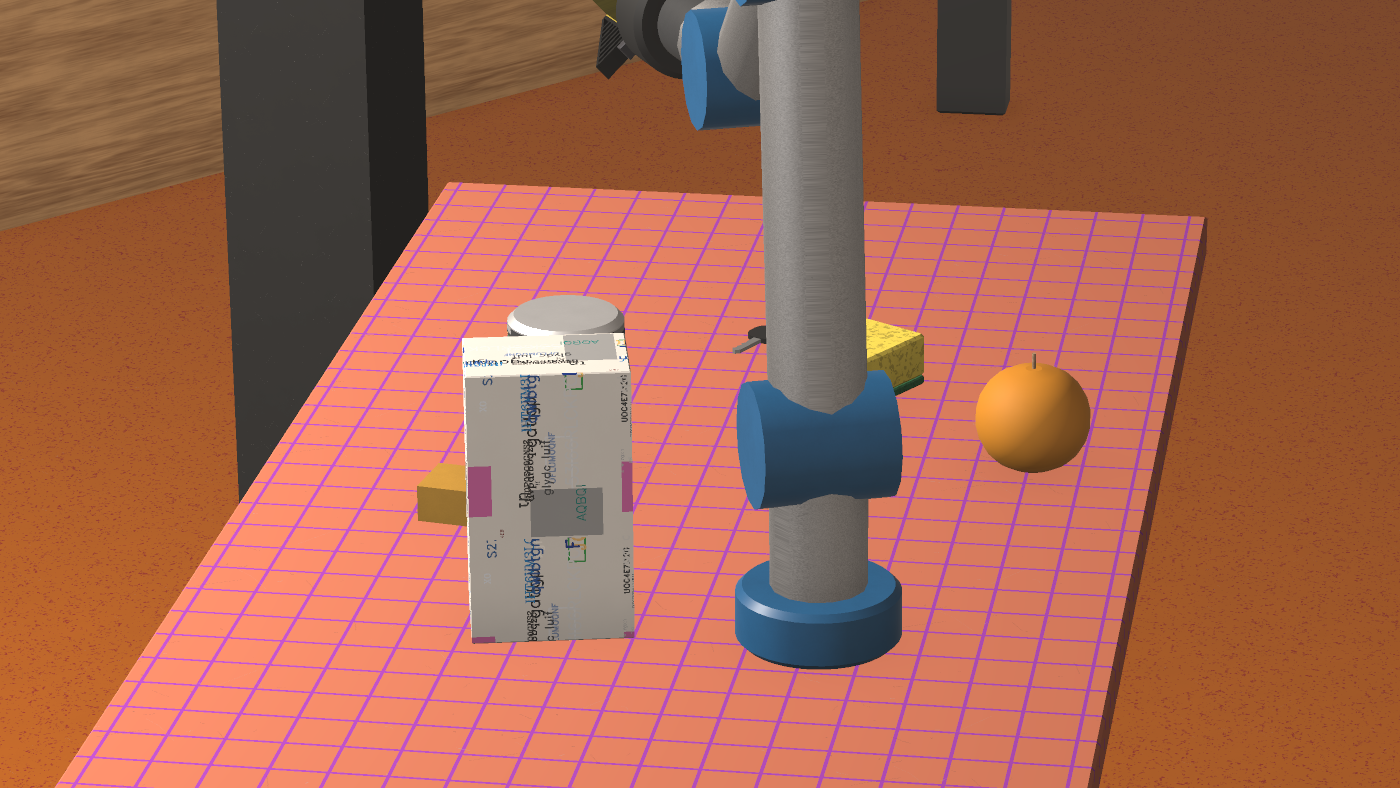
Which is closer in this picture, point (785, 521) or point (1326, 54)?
point (785, 521)

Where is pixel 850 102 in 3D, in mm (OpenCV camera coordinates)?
(85, -165, 2782)

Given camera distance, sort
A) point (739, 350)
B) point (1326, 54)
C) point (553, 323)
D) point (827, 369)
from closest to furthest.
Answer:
1. point (827, 369)
2. point (553, 323)
3. point (739, 350)
4. point (1326, 54)

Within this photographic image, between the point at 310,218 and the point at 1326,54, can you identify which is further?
the point at 1326,54

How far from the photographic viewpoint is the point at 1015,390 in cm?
310.5

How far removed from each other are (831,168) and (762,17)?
0.094 meters

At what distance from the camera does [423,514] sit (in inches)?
120.78

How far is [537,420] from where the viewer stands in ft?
9.340

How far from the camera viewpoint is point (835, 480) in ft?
9.276

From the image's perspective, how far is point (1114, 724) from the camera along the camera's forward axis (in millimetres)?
4596

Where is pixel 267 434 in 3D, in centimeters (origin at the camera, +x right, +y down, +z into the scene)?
(-43.5, 4.1, 494.7)

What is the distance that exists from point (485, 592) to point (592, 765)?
18.1 cm

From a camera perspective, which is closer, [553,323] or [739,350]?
[553,323]

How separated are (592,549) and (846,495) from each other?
0.156 meters

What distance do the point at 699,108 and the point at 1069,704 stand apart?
0.472 metres

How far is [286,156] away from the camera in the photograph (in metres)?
4.834

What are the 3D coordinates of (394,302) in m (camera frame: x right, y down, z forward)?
(-0.213, -0.064, 3.438)

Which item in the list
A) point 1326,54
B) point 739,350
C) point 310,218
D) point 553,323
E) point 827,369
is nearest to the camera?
point 827,369

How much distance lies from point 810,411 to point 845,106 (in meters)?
0.178

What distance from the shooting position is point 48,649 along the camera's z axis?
4.773m

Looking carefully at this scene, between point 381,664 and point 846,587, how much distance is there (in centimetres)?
27.5

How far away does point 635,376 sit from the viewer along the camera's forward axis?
10.828ft

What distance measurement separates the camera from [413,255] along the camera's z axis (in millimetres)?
3528
